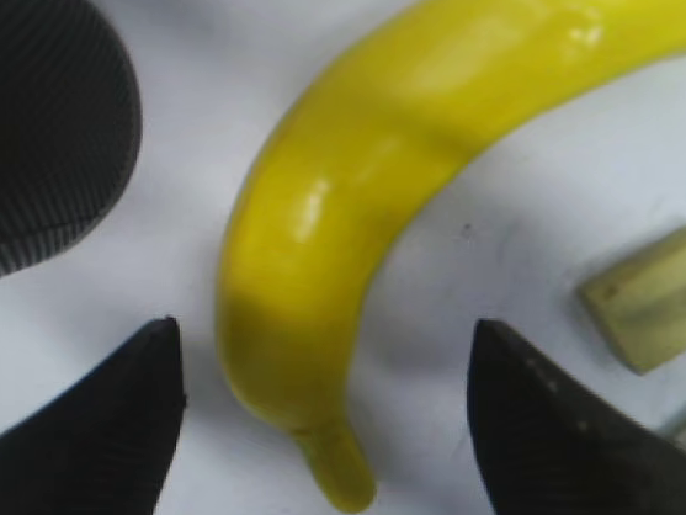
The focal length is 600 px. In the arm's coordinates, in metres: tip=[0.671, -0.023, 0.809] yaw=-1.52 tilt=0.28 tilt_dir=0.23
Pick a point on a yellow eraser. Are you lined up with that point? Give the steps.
Yellow eraser: at (645, 302)
Where the gripper would land: (325, 325)
Error right in the image ≈ 0.077 m
Error up in the image ≈ 0.005 m
Image right, in the arm's axes = (cos(yaw), sin(yaw)) = (cos(-1.52), sin(-1.52)) = (0.051, -0.999)
Image up, in the arm's axes = (-sin(yaw), cos(yaw)) = (0.999, 0.051)
Move = error right * image right + error up * image up = 0.077 * (0.051, -0.999) + 0.005 * (0.999, 0.051) = (0.009, -0.077) m
New position = tip + move = (0.671, -0.023) + (0.009, -0.077) = (0.680, -0.100) m
Length of the move = sqrt(0.009^2 + (-0.077)^2) = 0.078 m
Lined up (within 0.02 m)? 0.078 >= 0.02, so no
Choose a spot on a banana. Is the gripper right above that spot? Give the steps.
Banana: at (594, 4)
Where the gripper would land: (325, 325)
Error right in the image ≈ 0.057 m
Error up in the image ≈ 0.073 m
Image right, in the arm's axes = (cos(yaw), sin(yaw)) = (cos(-1.52), sin(-1.52)) = (0.051, -0.999)
Image up, in the arm's axes = (-sin(yaw), cos(yaw)) = (0.999, 0.051)
Move = error right * image right + error up * image up = 0.057 * (0.051, -0.999) + 0.073 * (0.999, 0.051) = (0.076, -0.053) m
New position = tip + move = (0.671, -0.023) + (0.076, -0.053) = (0.747, -0.076) m
Length of the move = sqrt(0.076^2 + (-0.053)^2) = 0.093 m
Lined up (within 0.02 m)? 0.093 >= 0.02, so no
